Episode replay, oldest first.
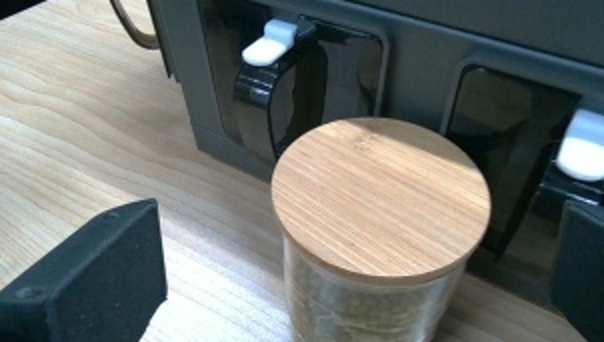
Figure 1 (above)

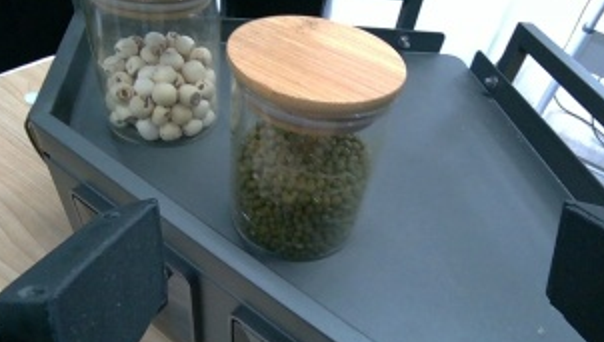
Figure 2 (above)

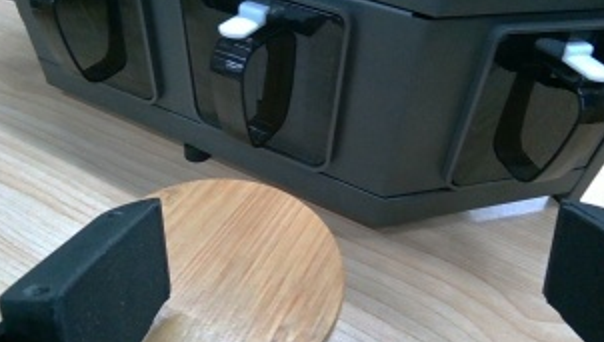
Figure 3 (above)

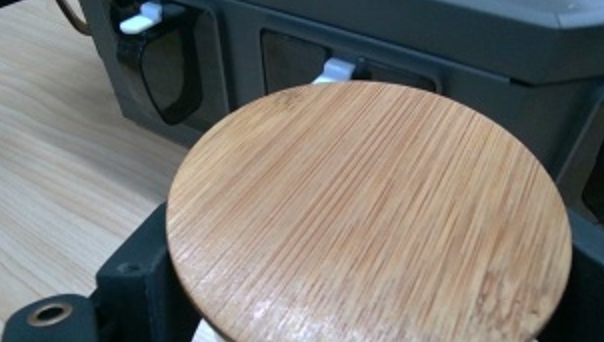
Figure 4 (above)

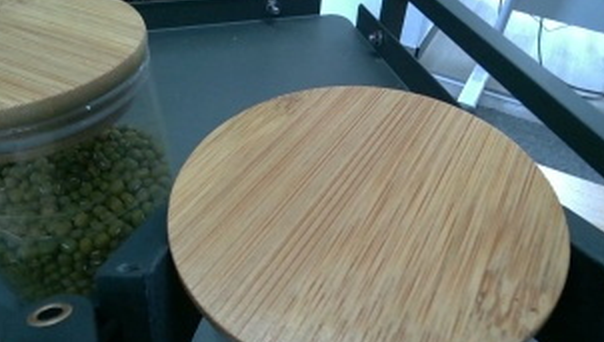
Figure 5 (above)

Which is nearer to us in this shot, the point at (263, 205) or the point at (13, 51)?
point at (263, 205)

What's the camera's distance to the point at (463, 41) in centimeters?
20.5

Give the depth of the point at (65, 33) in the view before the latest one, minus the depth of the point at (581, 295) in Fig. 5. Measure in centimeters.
36.7

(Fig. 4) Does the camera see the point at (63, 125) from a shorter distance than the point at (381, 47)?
No

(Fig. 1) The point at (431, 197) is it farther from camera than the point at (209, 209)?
No

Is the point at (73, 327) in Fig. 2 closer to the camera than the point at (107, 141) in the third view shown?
Yes

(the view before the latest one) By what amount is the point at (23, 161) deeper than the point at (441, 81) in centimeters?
13.9

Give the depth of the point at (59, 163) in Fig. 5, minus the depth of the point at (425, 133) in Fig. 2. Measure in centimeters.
-17.8

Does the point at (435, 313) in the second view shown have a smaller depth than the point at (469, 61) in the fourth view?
No

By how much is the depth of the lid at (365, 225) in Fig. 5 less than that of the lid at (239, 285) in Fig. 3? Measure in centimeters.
4.0

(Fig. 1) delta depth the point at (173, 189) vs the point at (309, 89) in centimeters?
7.0

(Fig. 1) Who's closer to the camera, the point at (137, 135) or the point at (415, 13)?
point at (415, 13)

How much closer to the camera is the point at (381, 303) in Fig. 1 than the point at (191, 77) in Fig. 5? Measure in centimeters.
13.2

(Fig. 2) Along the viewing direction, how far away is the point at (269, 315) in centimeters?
16.7

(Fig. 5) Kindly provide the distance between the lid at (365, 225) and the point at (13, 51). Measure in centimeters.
9.4

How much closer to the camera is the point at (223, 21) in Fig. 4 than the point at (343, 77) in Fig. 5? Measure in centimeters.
6.1

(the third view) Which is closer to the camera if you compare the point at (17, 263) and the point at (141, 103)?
point at (17, 263)

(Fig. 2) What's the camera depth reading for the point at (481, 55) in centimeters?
34.2

